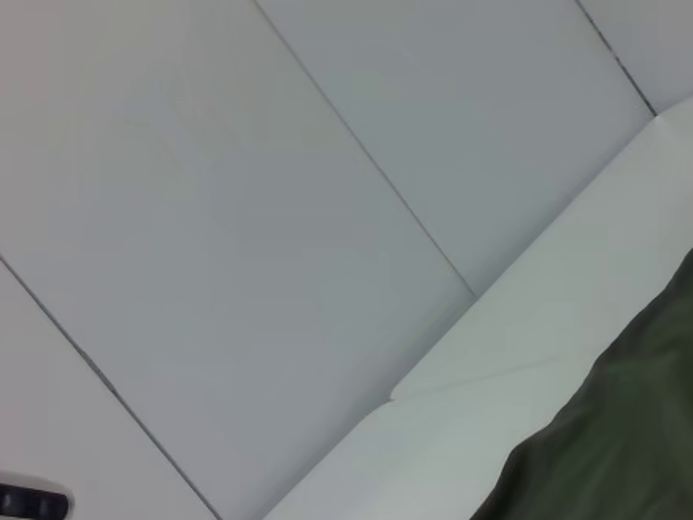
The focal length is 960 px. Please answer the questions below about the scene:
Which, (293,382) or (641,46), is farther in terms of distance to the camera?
(641,46)

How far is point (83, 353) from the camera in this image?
0.897 m

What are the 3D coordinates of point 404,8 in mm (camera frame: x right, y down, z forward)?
(69, -298, 1153)

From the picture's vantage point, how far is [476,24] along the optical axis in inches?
46.93

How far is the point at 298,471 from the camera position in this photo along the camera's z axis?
3.133 feet

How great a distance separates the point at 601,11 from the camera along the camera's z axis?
1245 mm

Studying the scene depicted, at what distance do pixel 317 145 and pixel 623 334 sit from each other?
490 millimetres

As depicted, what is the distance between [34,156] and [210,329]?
0.766ft

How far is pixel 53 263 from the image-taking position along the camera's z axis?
2.970ft

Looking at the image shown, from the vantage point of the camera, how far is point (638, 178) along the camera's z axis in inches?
41.27

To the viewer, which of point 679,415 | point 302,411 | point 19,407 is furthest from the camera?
point 302,411

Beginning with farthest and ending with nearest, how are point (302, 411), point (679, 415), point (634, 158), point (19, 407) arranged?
point (634, 158)
point (302, 411)
point (19, 407)
point (679, 415)

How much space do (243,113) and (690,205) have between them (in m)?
0.464

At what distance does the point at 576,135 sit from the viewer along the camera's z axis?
4.007ft

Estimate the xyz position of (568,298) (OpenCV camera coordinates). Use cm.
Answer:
(19.6, 3.4, 84.9)

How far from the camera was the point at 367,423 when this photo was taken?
948 mm

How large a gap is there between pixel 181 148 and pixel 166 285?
0.146m

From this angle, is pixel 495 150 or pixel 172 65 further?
pixel 495 150

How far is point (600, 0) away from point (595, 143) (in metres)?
0.182

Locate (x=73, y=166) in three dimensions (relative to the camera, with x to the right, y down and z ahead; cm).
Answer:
(-26.2, -9.0, 93.8)

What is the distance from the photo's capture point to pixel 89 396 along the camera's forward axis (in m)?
0.888

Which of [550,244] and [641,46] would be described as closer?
[550,244]

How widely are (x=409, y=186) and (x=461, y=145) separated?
94 mm
